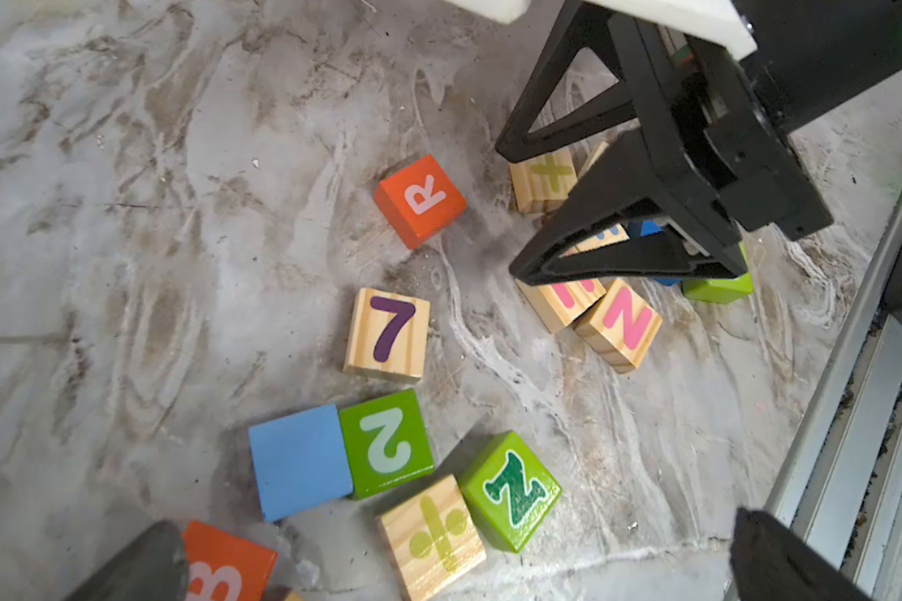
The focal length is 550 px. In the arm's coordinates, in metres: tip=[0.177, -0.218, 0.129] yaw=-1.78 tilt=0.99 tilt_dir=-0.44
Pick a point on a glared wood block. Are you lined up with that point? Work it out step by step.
Glared wood block: at (433, 542)
Where the gripper would land if lowered vertically: (354, 543)
Error right in the image ≈ 0.025 m
Error up in the image ≈ 0.001 m
Image right, in the arm's axes = (cos(yaw), sin(yaw)) = (cos(-1.78), sin(-1.78)) = (-0.208, -0.978)
Image up, in the arm's axes = (-sin(yaw), cos(yaw)) = (0.978, -0.208)
Move = error right × image right + error up × image up = 0.025 × (-0.208, -0.978) + 0.001 × (0.978, -0.208) = (-0.004, -0.025) m
Goal = tip + move = (0.177, -0.218) + (-0.004, -0.025) = (0.173, -0.243) m
Distance to move = √((-0.004)² + (-0.025)²) = 0.025 m
Lined up (within 0.02 m)? 0.025 ≥ 0.02, so no
